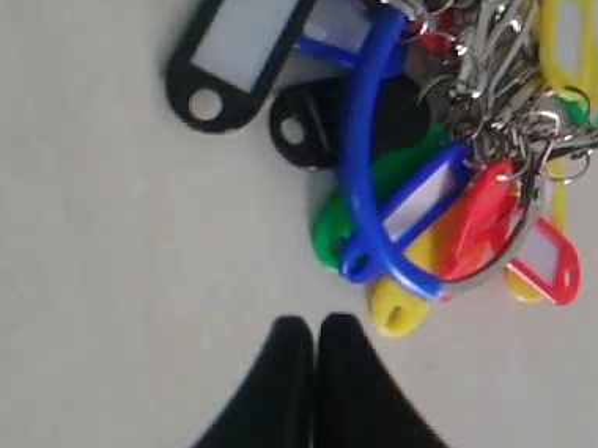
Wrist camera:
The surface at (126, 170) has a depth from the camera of 16.4 centimetres.
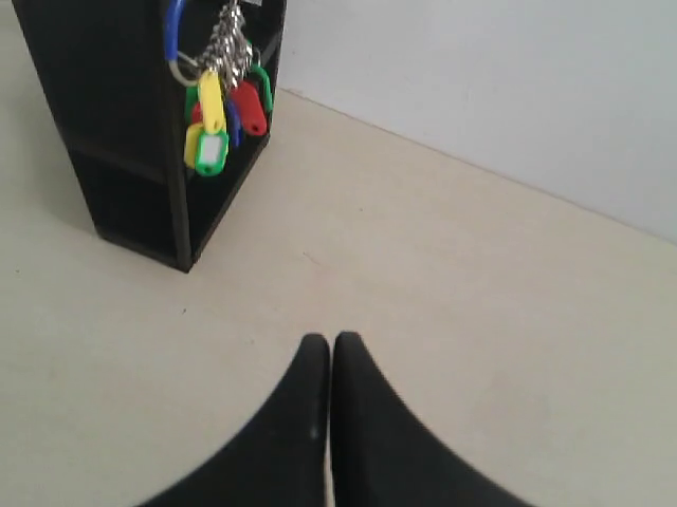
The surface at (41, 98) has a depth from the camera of 65.5 centimetres.
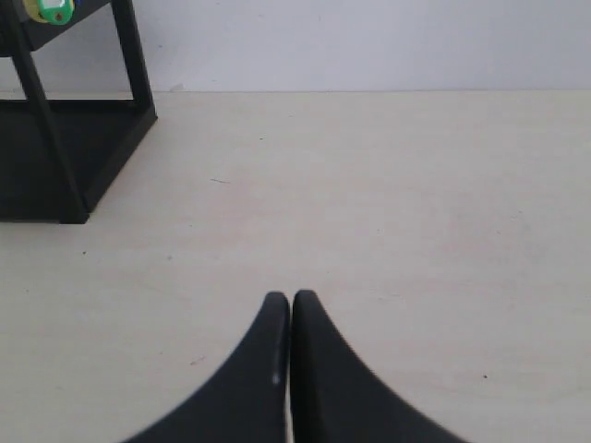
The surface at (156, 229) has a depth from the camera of 42.5 centimetres.
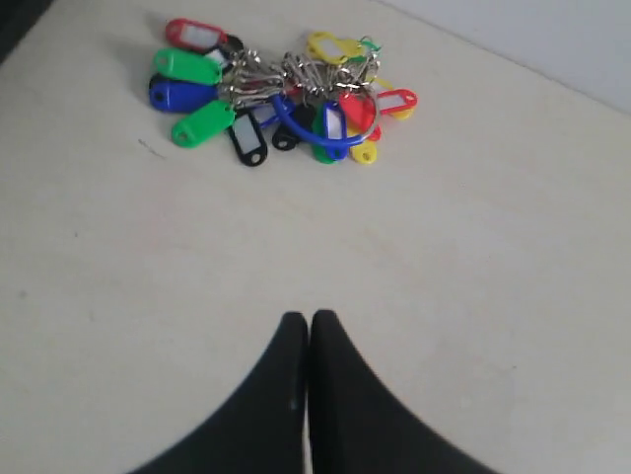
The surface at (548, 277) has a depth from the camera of 38.0 centimetres.
